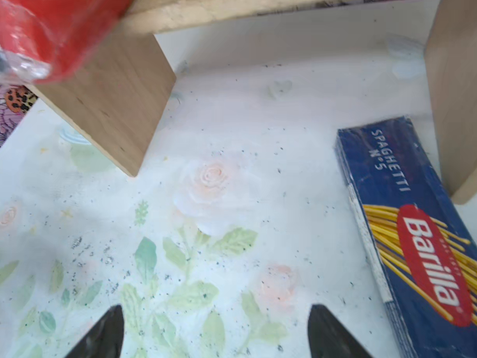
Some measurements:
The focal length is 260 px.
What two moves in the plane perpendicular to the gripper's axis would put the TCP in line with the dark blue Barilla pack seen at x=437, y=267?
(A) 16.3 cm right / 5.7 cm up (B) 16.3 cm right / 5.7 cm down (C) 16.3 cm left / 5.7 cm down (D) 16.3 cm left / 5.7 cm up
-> (B) 16.3 cm right / 5.7 cm down
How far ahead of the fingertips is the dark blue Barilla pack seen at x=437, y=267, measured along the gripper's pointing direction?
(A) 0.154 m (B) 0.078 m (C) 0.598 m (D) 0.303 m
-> (B) 0.078 m
